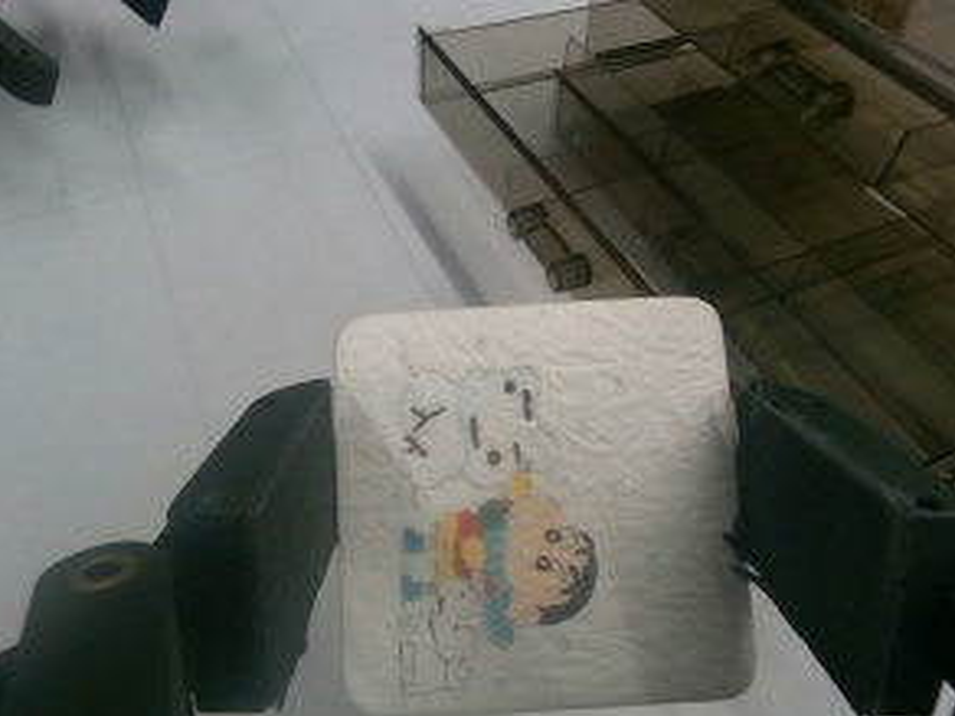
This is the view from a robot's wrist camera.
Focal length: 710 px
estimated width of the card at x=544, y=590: 5 cm
